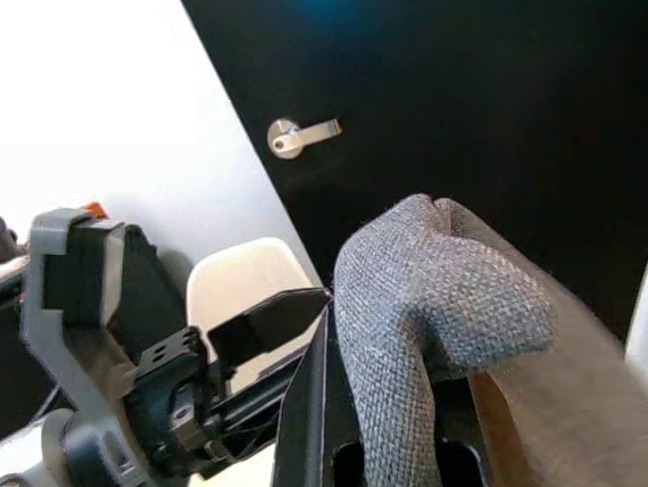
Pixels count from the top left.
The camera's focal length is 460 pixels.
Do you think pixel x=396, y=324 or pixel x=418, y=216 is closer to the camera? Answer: Pixel x=396, y=324
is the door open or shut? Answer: shut
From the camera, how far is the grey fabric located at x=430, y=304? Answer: 6.5 centimetres
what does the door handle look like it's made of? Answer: it looks like it's made of silvery metal.
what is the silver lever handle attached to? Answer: the black door
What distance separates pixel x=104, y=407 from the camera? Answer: 16.9 centimetres
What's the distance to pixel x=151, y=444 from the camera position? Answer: 17.7 centimetres
